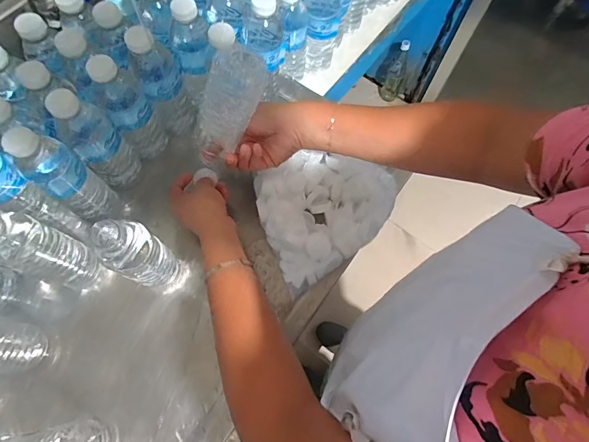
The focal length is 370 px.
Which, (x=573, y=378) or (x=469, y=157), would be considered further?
(x=469, y=157)

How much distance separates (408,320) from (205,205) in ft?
0.86

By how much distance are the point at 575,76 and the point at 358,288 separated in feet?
5.61

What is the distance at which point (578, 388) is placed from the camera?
0.17m

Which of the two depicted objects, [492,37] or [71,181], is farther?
[492,37]

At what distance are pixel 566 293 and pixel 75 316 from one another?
1.957ft

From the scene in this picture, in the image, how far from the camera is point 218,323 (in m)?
0.35

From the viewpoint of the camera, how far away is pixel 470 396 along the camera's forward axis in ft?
0.66

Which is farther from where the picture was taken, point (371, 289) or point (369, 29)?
point (371, 289)

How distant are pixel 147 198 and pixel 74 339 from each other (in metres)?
0.23

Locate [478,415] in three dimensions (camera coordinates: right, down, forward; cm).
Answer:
(9.5, 10.1, 18.9)

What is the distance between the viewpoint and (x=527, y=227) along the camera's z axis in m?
0.27

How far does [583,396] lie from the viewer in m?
0.16

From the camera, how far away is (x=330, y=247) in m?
0.48

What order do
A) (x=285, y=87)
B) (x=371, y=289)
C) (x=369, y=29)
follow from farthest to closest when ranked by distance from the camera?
(x=371, y=289) > (x=369, y=29) > (x=285, y=87)

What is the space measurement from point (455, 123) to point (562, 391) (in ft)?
0.91

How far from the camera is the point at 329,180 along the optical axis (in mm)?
531

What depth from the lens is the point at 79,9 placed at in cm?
45.5

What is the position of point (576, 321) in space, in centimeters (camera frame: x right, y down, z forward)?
(14.3, 5.1, 18.6)

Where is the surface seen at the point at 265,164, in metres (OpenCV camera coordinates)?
(-0.037, -0.074, 0.475)

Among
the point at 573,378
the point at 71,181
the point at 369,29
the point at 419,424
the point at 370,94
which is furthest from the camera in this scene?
the point at 370,94

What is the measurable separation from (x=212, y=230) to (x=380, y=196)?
0.771 ft

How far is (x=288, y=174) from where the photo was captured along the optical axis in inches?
20.18
